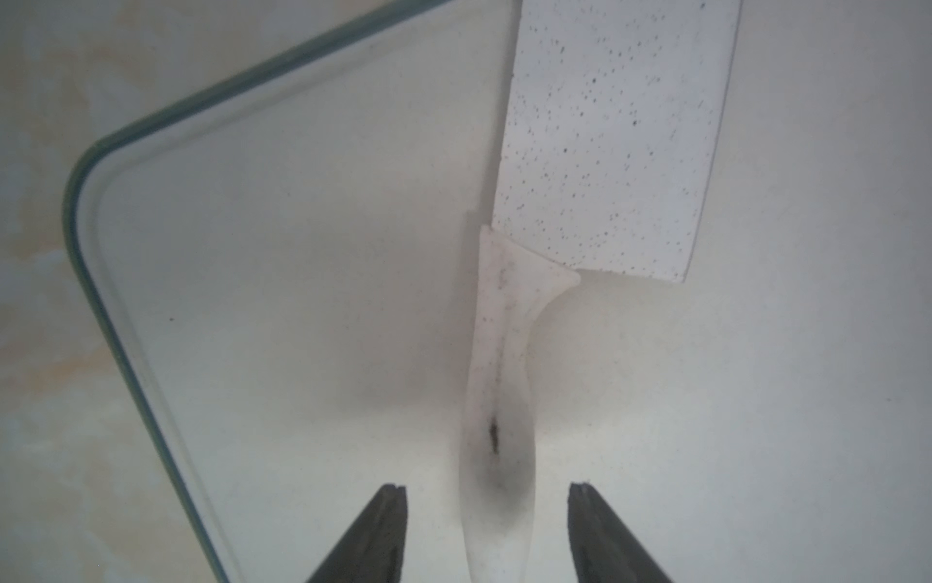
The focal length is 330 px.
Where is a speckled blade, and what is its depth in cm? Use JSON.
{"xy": [619, 81], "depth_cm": 10.4}
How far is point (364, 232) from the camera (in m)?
0.120
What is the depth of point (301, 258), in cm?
12.3
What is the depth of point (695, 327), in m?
0.115
